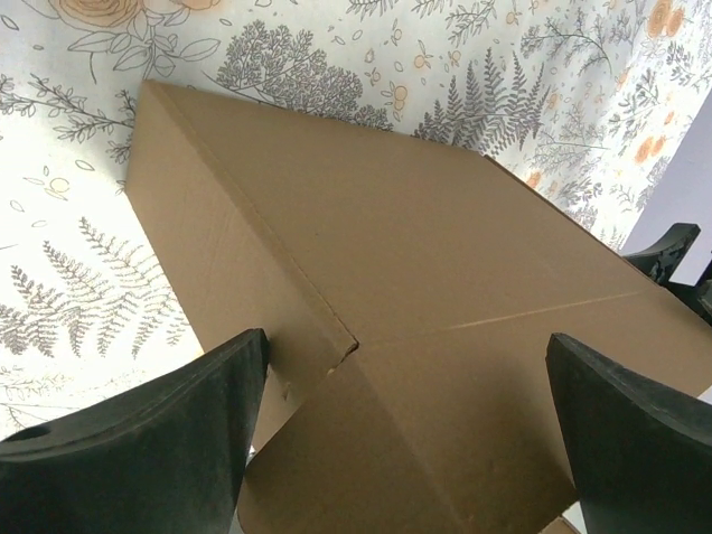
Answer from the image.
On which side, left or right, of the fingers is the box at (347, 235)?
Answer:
left
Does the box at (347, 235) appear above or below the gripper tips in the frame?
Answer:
above
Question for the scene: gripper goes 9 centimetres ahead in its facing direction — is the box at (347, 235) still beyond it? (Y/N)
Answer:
N
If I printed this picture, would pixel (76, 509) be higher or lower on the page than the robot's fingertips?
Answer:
lower
